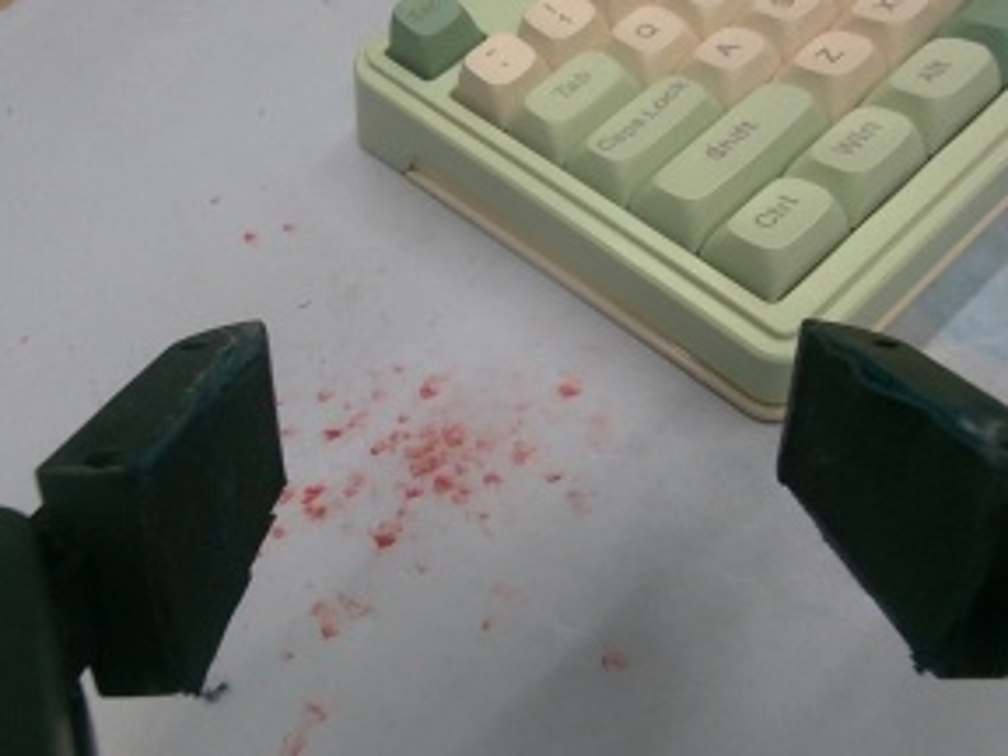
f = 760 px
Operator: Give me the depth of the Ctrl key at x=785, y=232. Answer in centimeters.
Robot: About 13.7 centimeters.
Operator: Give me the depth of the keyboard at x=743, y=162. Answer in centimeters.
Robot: About 14.7 centimeters.
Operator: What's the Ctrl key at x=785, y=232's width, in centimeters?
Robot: My estimate is 2.2 centimeters.
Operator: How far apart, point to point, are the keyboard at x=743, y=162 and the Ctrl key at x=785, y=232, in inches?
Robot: About 0.7 inches.
